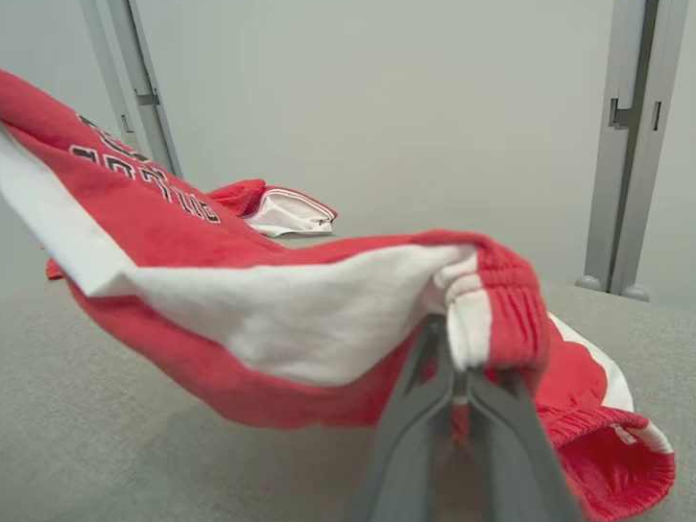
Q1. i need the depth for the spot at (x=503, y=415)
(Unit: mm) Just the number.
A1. 71

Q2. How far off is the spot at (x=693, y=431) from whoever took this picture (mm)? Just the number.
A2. 228

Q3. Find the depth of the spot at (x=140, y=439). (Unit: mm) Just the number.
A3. 307

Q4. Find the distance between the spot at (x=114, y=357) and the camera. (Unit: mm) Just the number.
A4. 394

